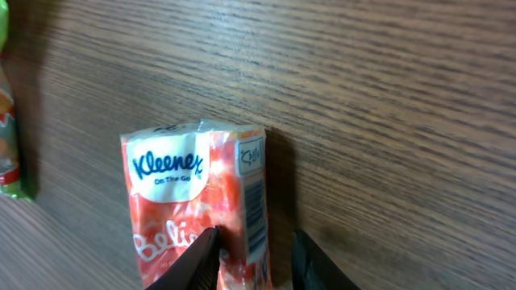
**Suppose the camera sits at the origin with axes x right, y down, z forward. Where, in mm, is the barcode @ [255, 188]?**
[0, 15, 91]

